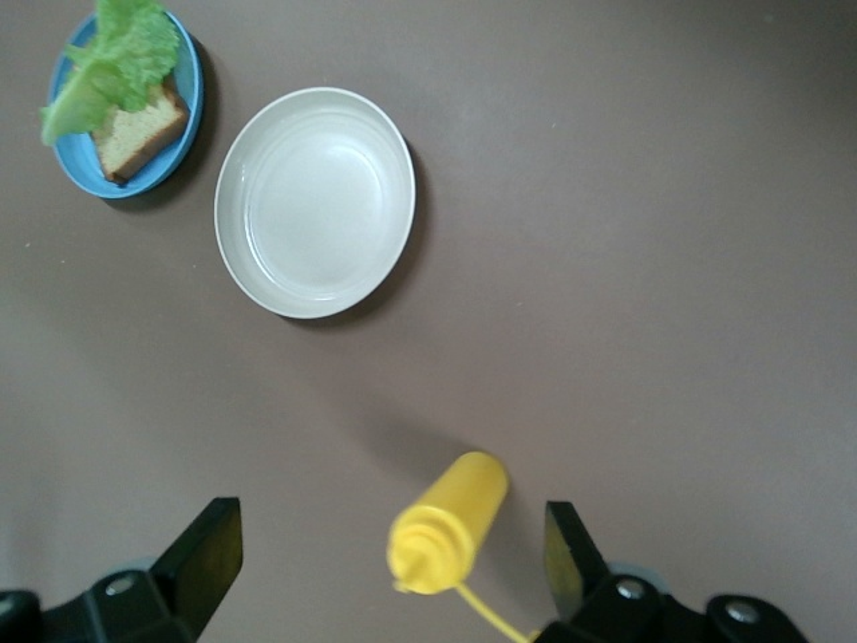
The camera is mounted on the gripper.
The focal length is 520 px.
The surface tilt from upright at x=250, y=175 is 62°.
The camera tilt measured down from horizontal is 71°.
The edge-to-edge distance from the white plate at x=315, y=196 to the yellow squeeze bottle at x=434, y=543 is 14.9 cm.
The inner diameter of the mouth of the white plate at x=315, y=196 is 18.6 cm.
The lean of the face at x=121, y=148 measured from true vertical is 87°.
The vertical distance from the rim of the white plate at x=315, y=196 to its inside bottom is 2.2 cm.
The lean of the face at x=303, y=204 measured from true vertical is 88°.
